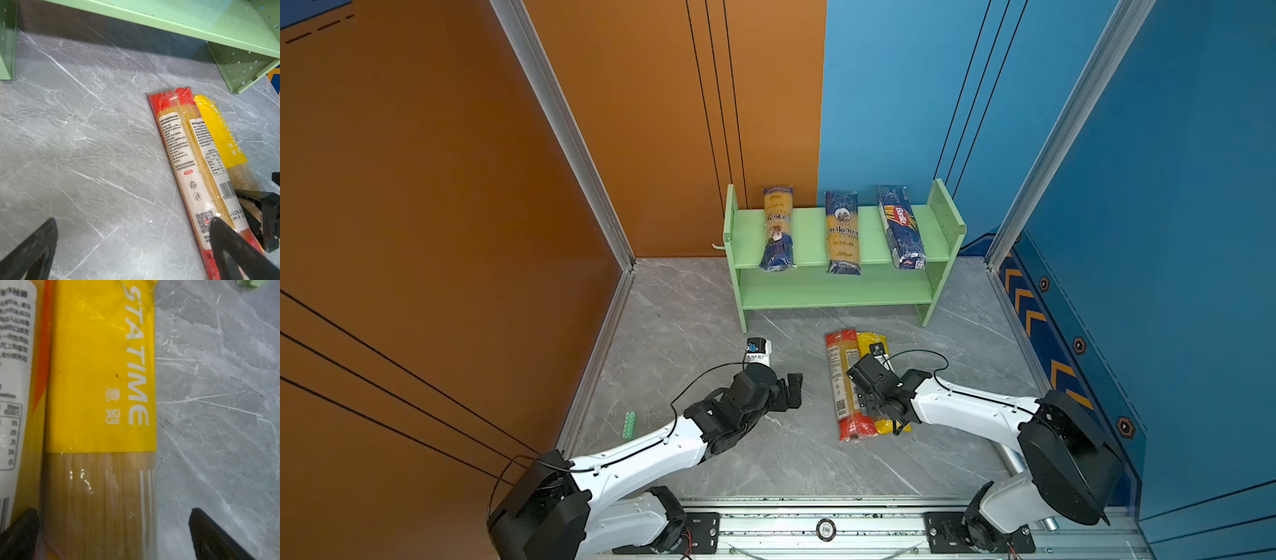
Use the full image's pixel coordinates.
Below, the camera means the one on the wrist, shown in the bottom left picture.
Need the left-right offset of the yellow-ended packet at (101, 382) wrt the fingertips. -> 0.8 centimetres to the left.
How far forward until the jaws are level with the yellow-ended packet at (101, 382)? -> 4.0 centimetres.
Quick one: in the hand's frame, is the yellow-ended packet at (101, 382) up or down from the tool line, and how far? -> 6.2 centimetres up.
